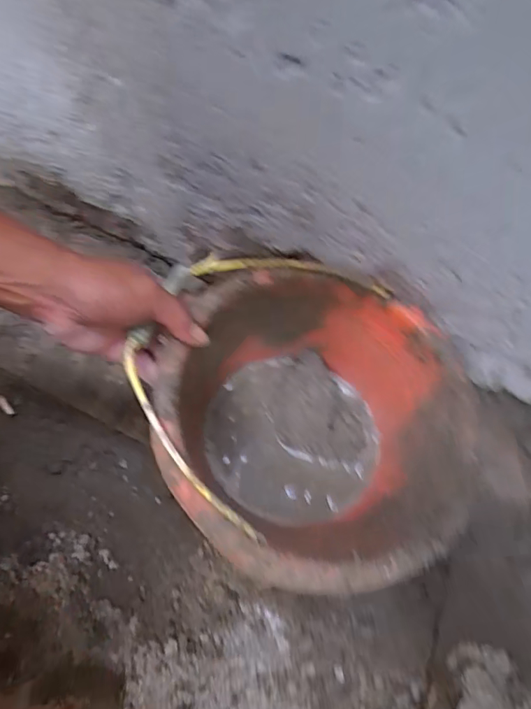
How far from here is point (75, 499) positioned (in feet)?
1.865

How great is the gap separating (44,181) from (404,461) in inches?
26.66

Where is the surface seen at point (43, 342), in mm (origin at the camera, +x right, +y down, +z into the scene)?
(-325, -18, 660)

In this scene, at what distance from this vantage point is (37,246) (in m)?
0.329

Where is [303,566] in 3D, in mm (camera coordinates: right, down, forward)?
(29, 164, 349)

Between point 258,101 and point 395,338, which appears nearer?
point 258,101

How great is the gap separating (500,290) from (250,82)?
0.308 metres

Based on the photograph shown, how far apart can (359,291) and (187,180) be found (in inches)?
9.89

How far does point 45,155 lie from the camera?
0.640 m

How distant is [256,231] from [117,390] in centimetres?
28.6

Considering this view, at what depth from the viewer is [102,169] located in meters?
0.600

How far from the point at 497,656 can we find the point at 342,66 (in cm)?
45.4

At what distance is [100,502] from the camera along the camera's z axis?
56.5cm

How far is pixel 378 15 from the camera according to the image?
314 millimetres

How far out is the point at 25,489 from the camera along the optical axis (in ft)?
1.892

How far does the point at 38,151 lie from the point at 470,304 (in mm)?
610

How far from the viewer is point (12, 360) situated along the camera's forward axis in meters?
0.646

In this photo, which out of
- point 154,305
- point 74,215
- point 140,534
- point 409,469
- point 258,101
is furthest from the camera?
point 74,215

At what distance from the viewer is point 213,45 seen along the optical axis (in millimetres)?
387

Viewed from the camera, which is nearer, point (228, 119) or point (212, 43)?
point (212, 43)

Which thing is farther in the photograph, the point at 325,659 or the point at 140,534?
the point at 140,534

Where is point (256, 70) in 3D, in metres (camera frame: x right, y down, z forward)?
(-0.007, -0.243, 0.387)

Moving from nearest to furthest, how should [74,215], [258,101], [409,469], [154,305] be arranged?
[154,305]
[258,101]
[409,469]
[74,215]
